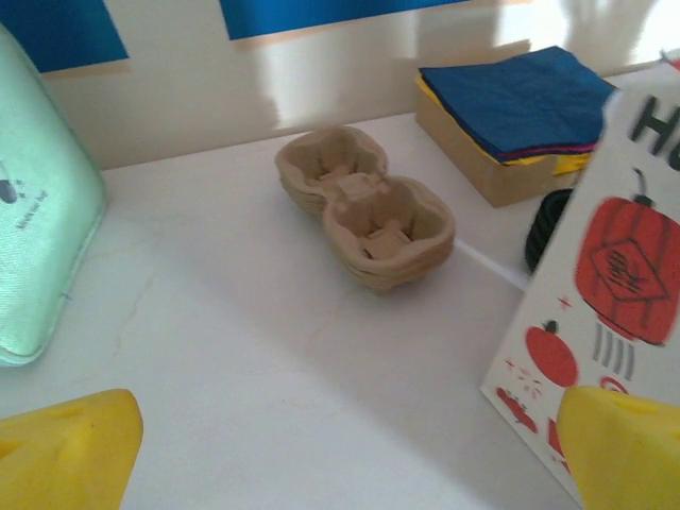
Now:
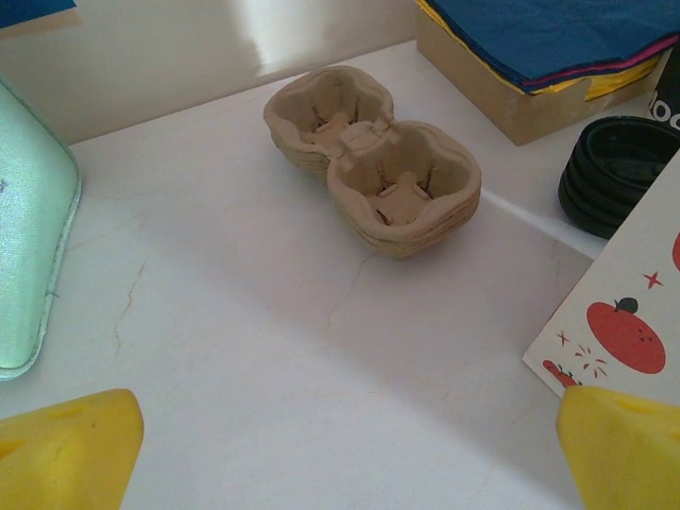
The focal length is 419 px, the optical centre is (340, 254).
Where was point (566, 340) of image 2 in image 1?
[512, 366]
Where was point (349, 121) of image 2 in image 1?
[348, 173]
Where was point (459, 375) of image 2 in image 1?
[423, 399]
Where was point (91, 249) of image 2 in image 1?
[106, 261]
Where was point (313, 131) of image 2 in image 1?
[317, 178]
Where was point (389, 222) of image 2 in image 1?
[373, 258]
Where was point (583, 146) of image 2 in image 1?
[543, 210]
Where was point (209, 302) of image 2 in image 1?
[206, 316]
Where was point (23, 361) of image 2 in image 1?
[32, 351]
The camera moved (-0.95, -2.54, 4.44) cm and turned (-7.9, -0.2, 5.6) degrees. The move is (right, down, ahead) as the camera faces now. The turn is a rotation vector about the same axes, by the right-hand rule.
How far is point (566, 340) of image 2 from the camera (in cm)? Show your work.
Same point in image 1: (512, 366)
Lens distortion: small
Without the rotation = (512, 366) rotated by (7.9, 0.2, -5.6) degrees = (517, 289)
Parallax in y = 289 - 340 = -51 px
Pixels from centre = 289 - 254 = 35 px
Depth = (focal length * move down - pixels from centre * move ahead) / parallax = (419 * (-2.54) - 35 * 4.44) / (-51) = (-1064.26 - 155.4) / (-51) = -1219.66 / (-51) = 23.9 cm
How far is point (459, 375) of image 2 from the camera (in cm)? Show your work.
Same point in image 1: (423, 399)
Lens distortion: small
Without the rotation = (423, 399) rotated by (7.9, 0.2, -5.6) degrees = (432, 329)
Parallax in y = 329 - 375 = -46 px
Pixels from centre = 329 - 254 = 75 px
Depth = (focal length * move down - pixels from centre * move ahead) / parallax = (419 * (-2.54) - 75 * 4.44) / (-46) = (-1064.26 - 333) / (-46) = -1397.26 / (-46) = 30.4 cm
